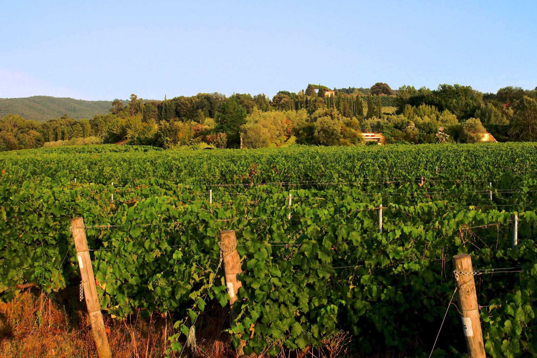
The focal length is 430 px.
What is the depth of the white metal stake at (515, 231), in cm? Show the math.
Edge pixels: (515, 214), (514, 247)
True size ≈ 38.2 cm
Apparent size = sqrt((515 - 514)^2 + (247 - 214)^2) = 33 px
Depth = focal length * true size / apparent size = 430 * 38.2 / 33 = 497.8 cm
